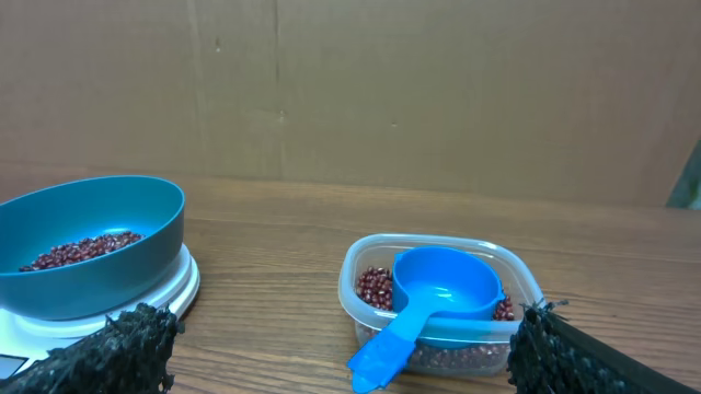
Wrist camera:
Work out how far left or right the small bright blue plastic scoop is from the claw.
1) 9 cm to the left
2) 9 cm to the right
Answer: 2) 9 cm to the right
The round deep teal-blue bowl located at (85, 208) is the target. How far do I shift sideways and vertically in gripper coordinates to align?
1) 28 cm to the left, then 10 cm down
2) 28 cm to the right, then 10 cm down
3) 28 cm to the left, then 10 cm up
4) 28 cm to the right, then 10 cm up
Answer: 1) 28 cm to the left, then 10 cm down
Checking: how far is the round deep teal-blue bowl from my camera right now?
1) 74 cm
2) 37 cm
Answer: 2) 37 cm
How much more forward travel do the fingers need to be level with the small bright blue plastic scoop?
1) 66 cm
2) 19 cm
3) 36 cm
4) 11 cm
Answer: 2) 19 cm
